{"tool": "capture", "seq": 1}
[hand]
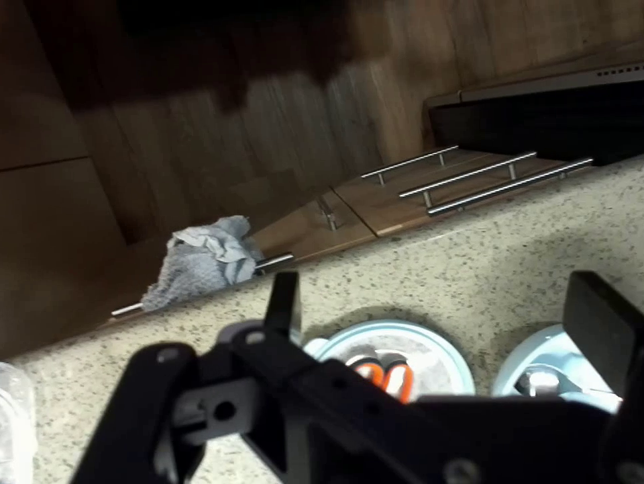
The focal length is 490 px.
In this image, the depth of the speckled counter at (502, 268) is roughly 19.0 in.
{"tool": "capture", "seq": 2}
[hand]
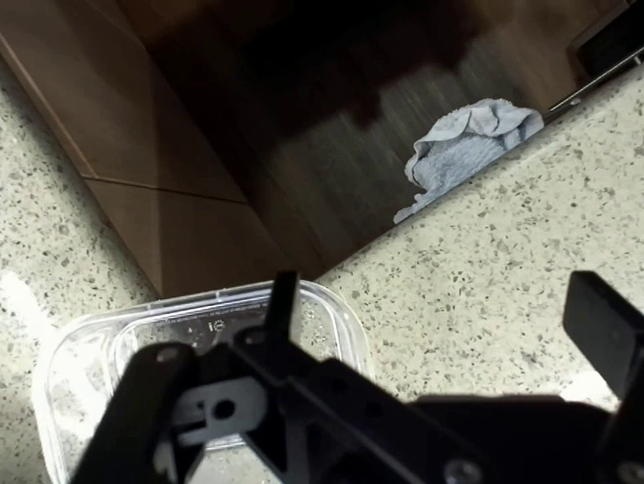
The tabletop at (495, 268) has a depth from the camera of 13.0 in.
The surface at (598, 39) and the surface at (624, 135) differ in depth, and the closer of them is the surface at (624, 135).
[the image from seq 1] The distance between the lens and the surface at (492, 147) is 36.7 in.
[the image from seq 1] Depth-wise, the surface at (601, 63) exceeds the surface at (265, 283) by 5.1 in.
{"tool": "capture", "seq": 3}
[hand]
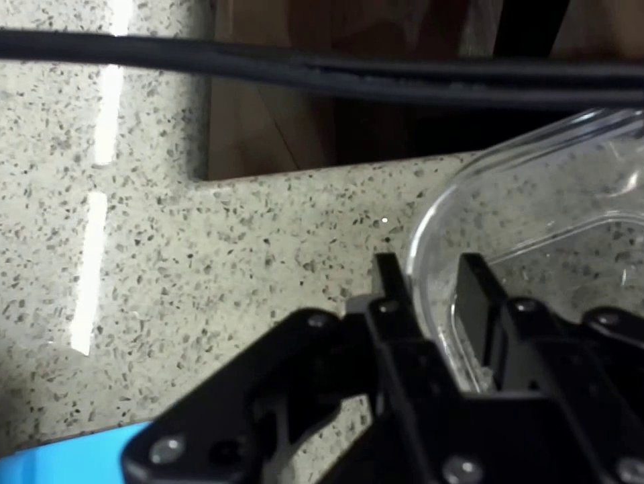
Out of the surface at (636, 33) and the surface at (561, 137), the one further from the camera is the surface at (636, 33).
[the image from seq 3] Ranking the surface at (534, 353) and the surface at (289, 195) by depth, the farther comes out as the surface at (289, 195).
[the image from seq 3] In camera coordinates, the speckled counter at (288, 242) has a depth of 8.7 in.
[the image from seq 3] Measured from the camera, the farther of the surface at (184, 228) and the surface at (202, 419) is the surface at (184, 228).
